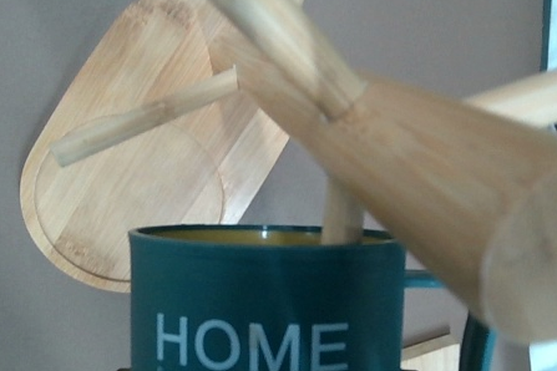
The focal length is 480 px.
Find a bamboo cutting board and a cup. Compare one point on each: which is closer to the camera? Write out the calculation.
Bamboo cutting board: pixel (196, 171), depth ≈ 32.7 cm
Cup: pixel (267, 330), depth ≈ 10.6 cm
Compare the depths: 10.6 < 32.7
Closer to the camera: cup
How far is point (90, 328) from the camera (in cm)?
35.9
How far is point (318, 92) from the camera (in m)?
0.09
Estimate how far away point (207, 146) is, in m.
0.32
